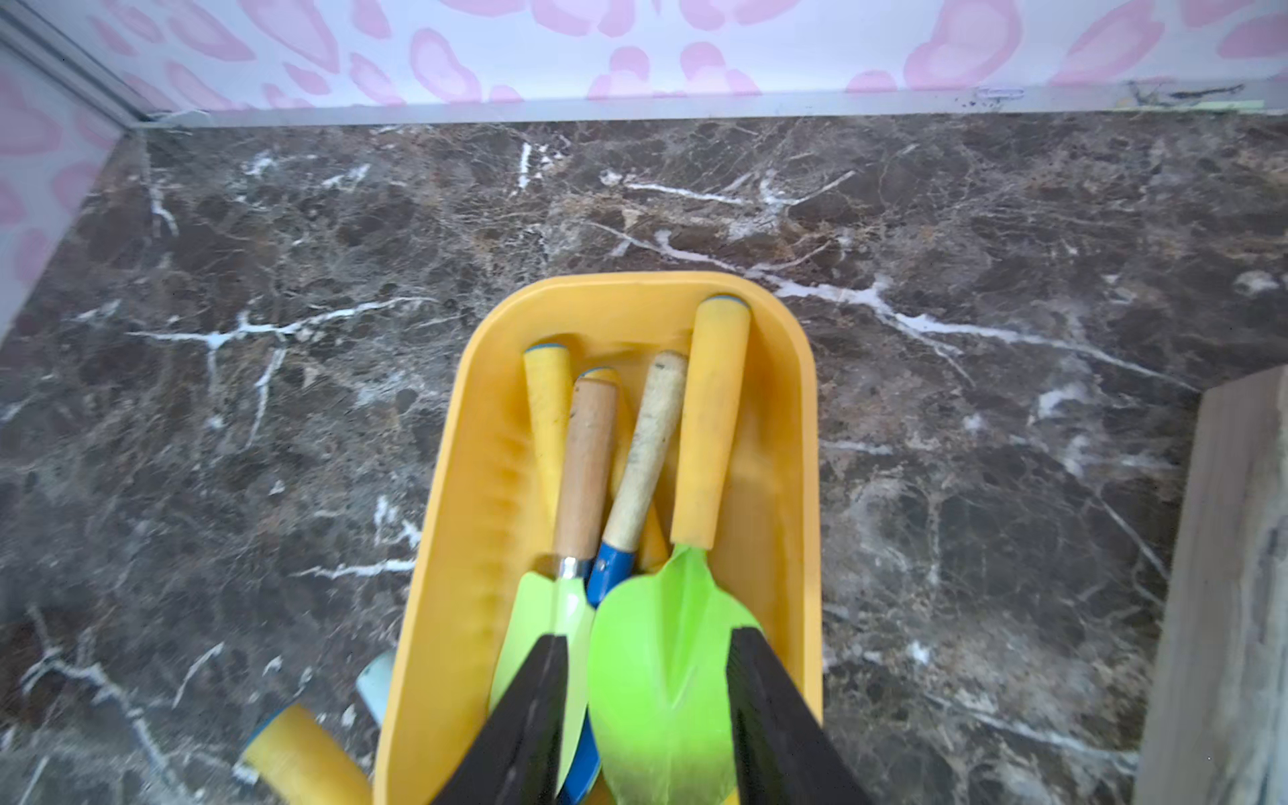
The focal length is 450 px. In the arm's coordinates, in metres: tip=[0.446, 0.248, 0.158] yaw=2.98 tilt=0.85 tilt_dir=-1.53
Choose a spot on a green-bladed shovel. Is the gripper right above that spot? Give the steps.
Green-bladed shovel: at (663, 663)
Spot straight below the gripper: (687, 629)
Offset right in the image ≈ -0.009 m
Offset up in the image ≈ -0.011 m
Image right, in the arm's axes = (cos(yaw), sin(yaw)) = (cos(2.98), sin(2.98)) = (-0.987, 0.161)
Image up, in the arm's axes = (-sin(yaw), cos(yaw)) = (-0.161, -0.987)
Move = offset right × image right + offset up × image up = -0.009 × (-0.987, 0.161) + (-0.011) × (-0.161, -0.987) = (0.011, 0.009) m
New position = tip + move = (0.446, 0.248) + (0.011, 0.009) = (0.457, 0.257) m
Distance to move = √(0.011² + 0.009²) = 0.014 m
Lined up (within 0.02 m)? 0.014 < 0.02, so yes
